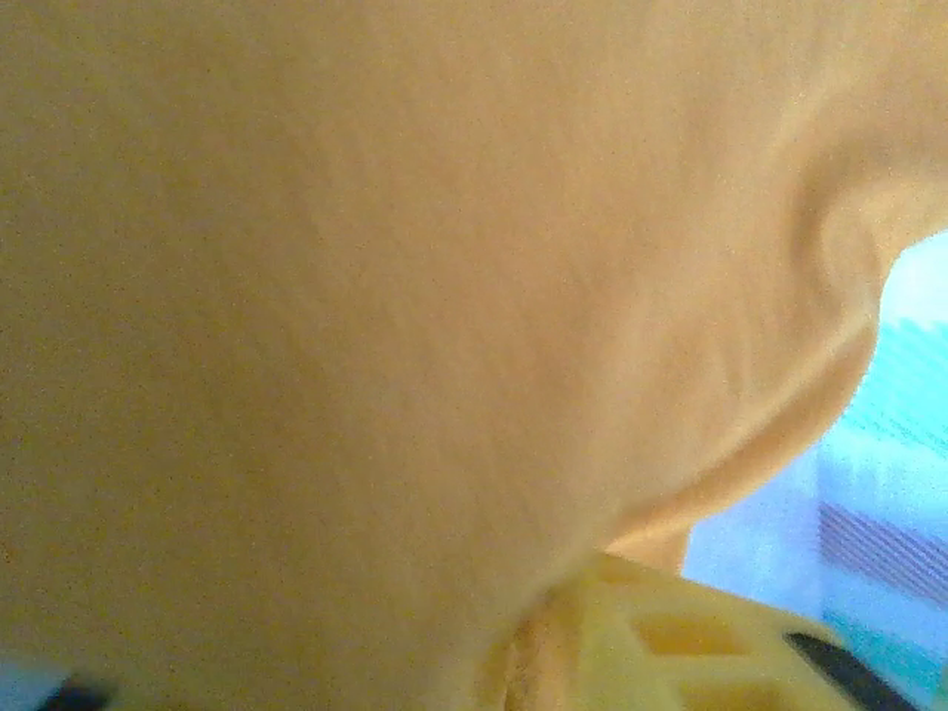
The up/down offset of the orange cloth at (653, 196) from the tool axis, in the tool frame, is 5 cm up.
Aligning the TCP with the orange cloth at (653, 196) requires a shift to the right.
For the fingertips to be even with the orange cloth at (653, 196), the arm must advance 4 cm.
